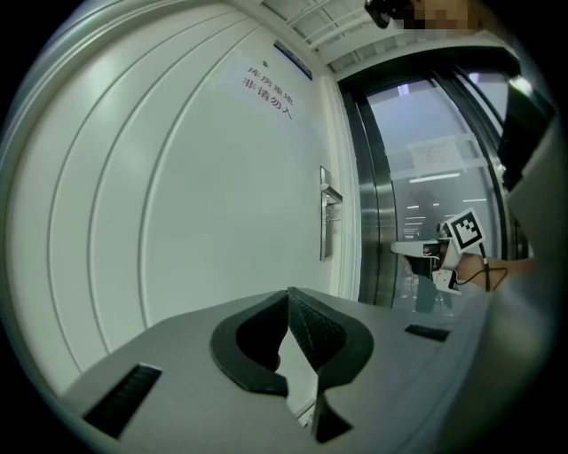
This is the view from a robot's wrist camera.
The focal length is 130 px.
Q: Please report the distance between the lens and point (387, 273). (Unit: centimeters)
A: Approximately 65.8 cm.
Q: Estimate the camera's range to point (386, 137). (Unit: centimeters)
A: 72.7 cm.
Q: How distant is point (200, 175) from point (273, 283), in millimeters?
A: Estimated: 258 mm.
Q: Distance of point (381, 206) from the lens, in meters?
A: Depth: 0.735 m.
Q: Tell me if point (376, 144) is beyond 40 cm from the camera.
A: yes
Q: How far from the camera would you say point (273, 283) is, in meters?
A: It's 0.283 m away.
